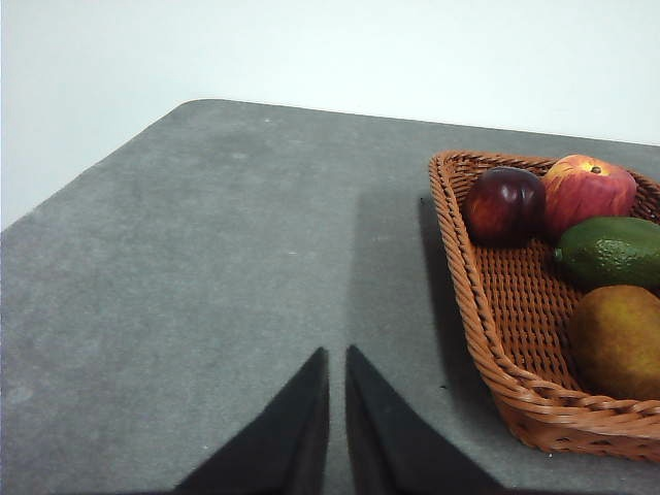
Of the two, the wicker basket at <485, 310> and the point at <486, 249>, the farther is the point at <486, 249>.
